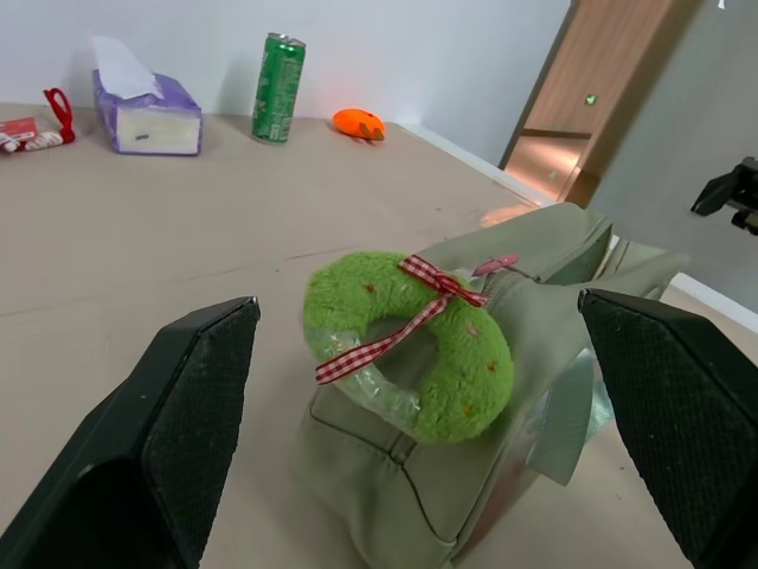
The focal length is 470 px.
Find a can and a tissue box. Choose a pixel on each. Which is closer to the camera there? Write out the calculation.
Can: pixel (278, 87), depth ≈ 62.7 cm
Tissue box: pixel (146, 116), depth ≈ 50.6 cm
Compare the depths: 50.6 < 62.7
Closer: tissue box
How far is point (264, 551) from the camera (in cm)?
21.7
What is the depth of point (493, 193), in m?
0.793
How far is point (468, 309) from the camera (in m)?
0.171
